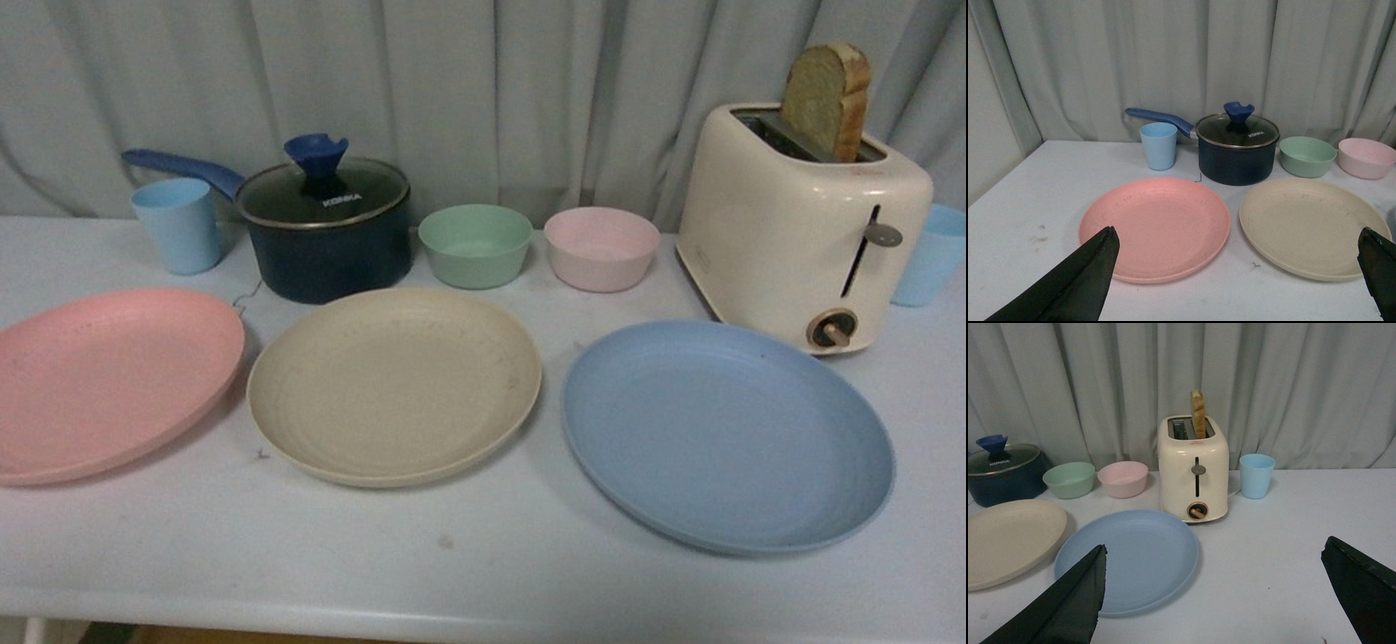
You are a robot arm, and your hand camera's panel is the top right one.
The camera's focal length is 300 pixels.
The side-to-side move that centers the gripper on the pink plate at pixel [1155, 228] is three inches to the left.
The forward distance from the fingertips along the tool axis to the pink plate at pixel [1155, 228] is eleven inches.
